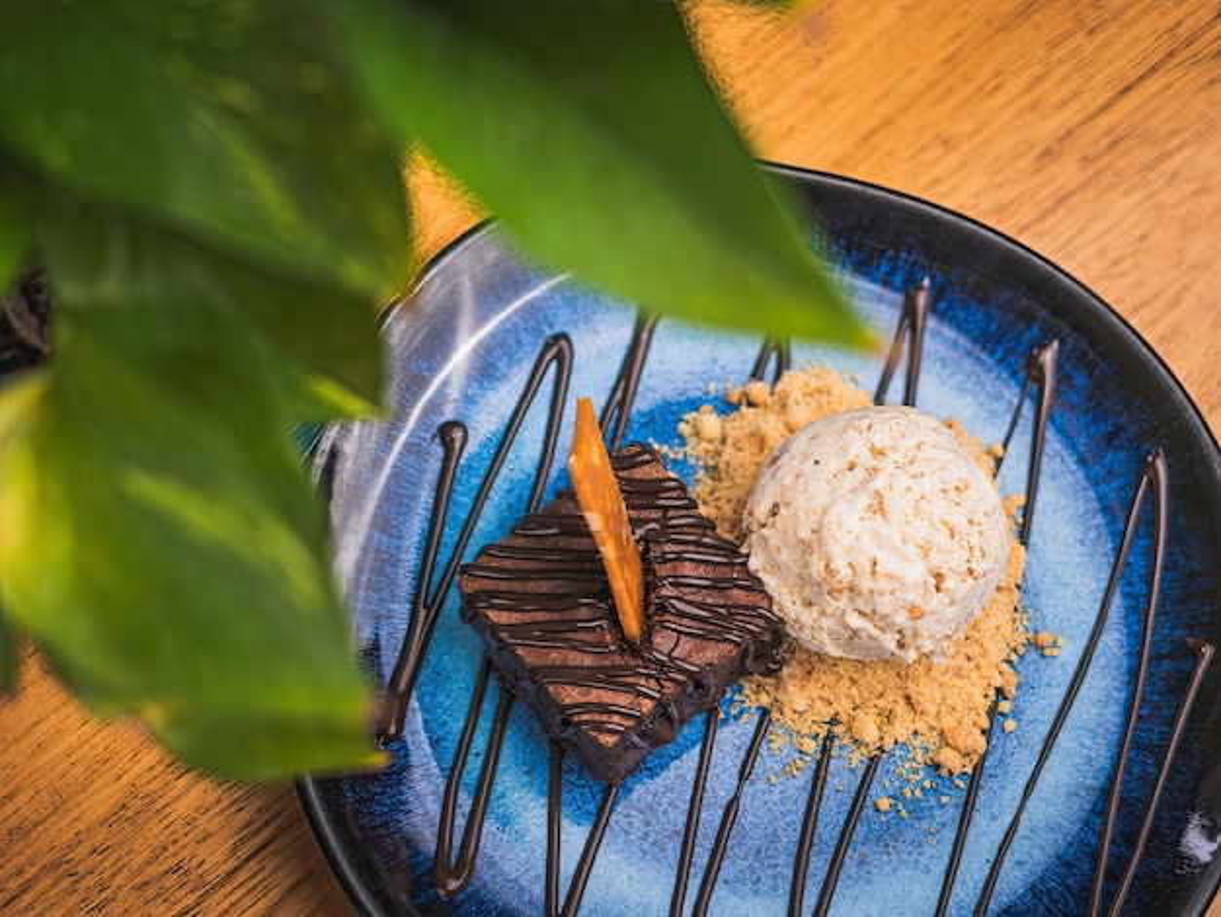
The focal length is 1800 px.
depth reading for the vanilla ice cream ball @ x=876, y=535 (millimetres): 444
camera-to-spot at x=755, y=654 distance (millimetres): 454
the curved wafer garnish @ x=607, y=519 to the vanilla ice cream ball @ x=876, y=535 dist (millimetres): 71
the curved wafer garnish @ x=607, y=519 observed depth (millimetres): 420
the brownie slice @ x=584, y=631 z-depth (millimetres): 445
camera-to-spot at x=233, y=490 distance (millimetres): 255
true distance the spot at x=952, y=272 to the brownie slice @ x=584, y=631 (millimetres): 147
